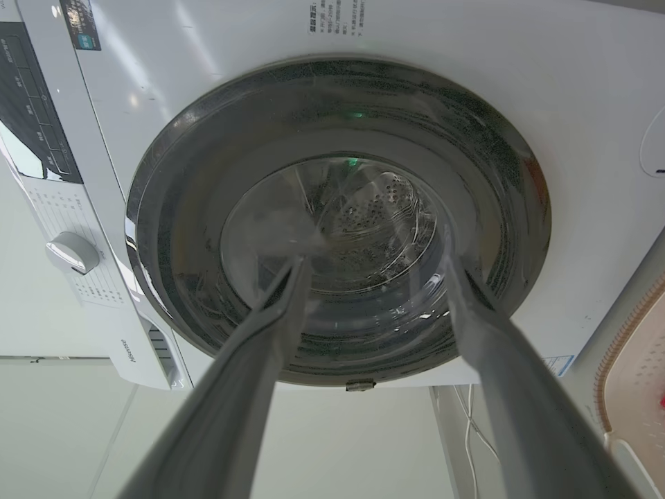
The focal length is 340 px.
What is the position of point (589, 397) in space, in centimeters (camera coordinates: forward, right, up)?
(59.7, 48.9, -28.5)

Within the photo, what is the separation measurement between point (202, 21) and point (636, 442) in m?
0.697

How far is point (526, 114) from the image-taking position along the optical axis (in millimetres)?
354

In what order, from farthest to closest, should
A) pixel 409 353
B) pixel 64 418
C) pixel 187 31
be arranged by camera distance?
pixel 64 418, pixel 409 353, pixel 187 31

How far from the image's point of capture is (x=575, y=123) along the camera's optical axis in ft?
1.184

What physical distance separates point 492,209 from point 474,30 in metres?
0.185

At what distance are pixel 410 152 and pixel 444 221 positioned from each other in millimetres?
118

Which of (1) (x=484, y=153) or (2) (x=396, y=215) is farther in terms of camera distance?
(2) (x=396, y=215)

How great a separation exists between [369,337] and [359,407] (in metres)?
0.955

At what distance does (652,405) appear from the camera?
0.418 metres

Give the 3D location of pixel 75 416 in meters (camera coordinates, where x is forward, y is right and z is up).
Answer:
(1.495, -1.054, -0.689)

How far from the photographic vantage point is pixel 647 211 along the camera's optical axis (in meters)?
0.428

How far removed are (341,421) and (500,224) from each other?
3.909ft

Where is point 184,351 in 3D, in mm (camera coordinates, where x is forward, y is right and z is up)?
(580, -237, -164)

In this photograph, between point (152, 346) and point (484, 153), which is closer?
point (484, 153)

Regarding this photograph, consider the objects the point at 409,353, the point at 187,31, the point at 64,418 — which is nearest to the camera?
the point at 187,31

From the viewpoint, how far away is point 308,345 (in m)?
0.560

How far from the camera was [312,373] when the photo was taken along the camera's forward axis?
565mm

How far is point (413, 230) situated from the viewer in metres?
0.485

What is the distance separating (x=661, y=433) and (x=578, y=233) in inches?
11.46

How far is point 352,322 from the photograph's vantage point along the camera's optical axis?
0.577 metres

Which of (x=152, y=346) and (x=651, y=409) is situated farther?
(x=152, y=346)

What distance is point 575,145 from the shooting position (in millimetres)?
375
